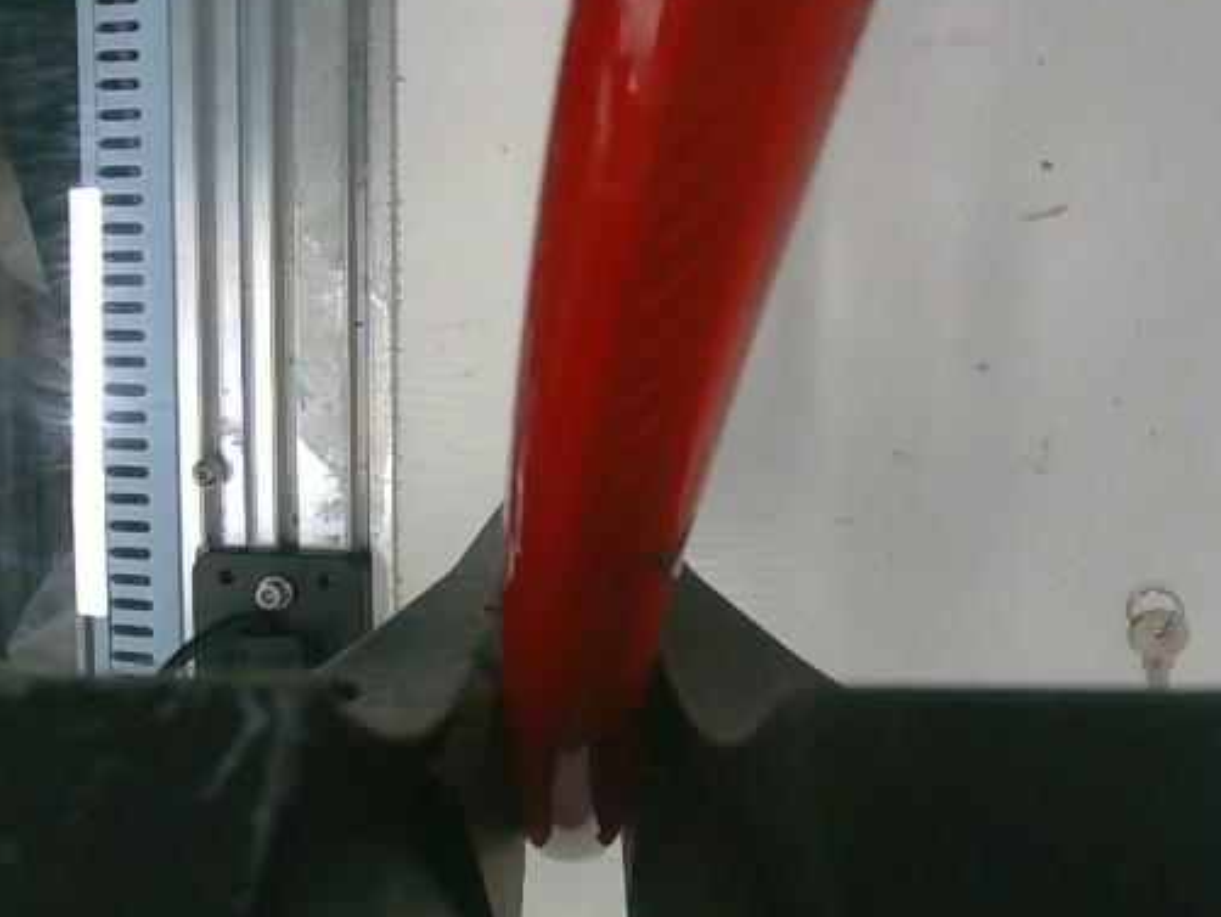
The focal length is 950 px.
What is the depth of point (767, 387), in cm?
34.4
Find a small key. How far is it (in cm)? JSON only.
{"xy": [1156, 633], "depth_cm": 33.4}
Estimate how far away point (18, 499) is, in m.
0.383
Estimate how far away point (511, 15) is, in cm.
34.4
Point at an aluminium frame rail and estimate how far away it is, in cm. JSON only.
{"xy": [237, 79], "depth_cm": 36.0}
